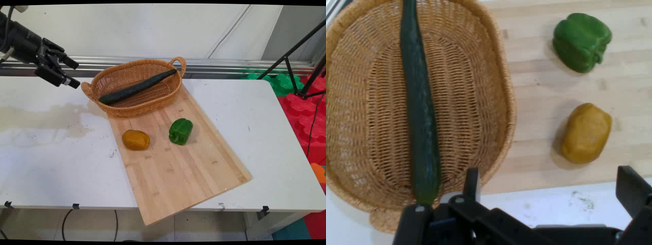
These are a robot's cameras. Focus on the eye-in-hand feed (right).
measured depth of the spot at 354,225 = 42 cm
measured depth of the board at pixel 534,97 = 49 cm
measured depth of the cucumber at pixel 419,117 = 43 cm
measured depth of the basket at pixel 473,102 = 48 cm
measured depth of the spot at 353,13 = 49 cm
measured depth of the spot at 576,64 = 50 cm
